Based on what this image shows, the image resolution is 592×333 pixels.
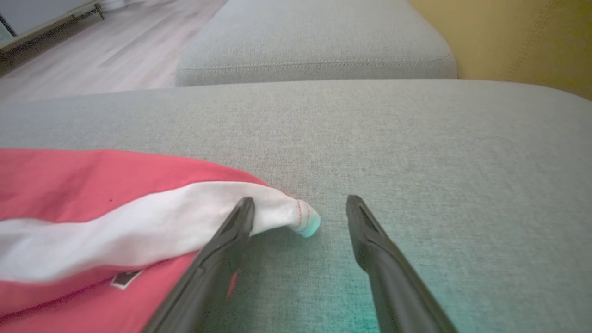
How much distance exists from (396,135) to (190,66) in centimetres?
40.3

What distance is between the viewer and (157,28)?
5.781 feet

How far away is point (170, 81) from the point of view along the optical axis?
1.129 m

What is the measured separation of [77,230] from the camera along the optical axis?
101 millimetres

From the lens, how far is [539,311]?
10.1 centimetres

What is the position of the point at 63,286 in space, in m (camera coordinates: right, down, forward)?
(-0.089, 0.039, 0.082)

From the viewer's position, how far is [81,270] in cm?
8.4

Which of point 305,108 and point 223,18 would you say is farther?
point 223,18

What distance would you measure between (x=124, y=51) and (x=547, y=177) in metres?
2.098

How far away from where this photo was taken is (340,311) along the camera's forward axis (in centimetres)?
10.5

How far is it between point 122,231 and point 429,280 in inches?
5.57

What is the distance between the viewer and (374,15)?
18.35 inches

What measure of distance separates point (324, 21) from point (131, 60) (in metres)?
1.475

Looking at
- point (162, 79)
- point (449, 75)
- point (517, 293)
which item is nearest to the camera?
point (517, 293)

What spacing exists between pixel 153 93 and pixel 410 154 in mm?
293

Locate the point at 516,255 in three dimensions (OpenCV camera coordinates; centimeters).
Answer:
(11.9, 3.8, 11.8)

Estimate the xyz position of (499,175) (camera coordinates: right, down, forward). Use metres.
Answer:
(0.142, -0.006, 0.154)

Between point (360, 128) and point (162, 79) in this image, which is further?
point (162, 79)

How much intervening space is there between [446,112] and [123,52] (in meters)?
1.983

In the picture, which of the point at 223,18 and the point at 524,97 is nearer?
the point at 524,97

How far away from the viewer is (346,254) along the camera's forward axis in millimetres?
121

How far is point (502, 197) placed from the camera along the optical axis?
142 mm

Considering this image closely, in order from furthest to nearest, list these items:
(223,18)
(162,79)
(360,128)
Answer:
(162,79) → (223,18) → (360,128)
